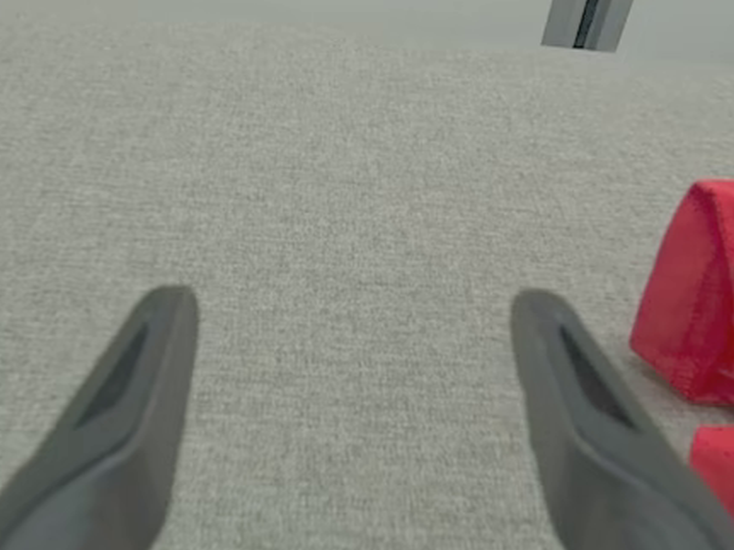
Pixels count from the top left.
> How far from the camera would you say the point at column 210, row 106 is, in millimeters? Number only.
302
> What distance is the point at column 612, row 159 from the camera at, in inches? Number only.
12
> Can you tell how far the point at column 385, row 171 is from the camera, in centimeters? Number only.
27
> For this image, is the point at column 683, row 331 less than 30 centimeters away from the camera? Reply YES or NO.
YES
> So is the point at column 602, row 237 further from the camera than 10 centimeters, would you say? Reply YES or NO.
YES
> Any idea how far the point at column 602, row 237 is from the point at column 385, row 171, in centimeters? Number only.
7
